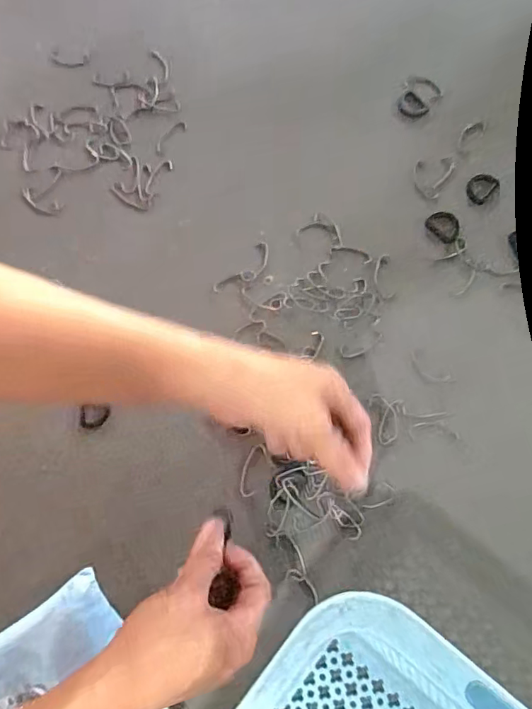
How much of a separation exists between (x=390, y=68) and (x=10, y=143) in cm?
35.1

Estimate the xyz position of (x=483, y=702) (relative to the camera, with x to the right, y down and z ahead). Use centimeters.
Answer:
(11.0, 17.5, 26.7)

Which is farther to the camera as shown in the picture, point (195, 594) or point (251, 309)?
point (251, 309)

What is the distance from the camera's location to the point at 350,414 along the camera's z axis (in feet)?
1.13

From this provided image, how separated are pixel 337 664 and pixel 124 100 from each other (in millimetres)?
505

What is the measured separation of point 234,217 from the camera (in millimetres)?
451

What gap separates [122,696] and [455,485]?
271 millimetres

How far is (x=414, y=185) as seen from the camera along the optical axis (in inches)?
18.36

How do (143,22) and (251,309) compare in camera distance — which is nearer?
(251,309)

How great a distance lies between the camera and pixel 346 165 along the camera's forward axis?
0.46 meters

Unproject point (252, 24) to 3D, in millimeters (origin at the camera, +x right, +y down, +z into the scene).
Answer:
(-14, -329, 528)

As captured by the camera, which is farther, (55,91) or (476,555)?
(55,91)

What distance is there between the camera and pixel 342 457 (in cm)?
33.9

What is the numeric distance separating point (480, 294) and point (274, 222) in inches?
7.22

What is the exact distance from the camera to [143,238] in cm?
45.4

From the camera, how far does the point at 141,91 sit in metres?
0.49

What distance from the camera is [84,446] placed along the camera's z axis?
0.41 meters

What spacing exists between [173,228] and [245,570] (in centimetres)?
27.7

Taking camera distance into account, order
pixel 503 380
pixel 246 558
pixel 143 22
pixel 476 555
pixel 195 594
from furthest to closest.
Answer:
pixel 143 22 > pixel 503 380 > pixel 476 555 > pixel 246 558 > pixel 195 594

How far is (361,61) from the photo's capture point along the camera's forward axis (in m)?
0.47

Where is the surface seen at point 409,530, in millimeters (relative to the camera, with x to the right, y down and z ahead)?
(108, 132, 398)

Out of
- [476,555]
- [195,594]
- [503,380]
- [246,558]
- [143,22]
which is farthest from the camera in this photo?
[143,22]

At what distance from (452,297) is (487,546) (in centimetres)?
19.7
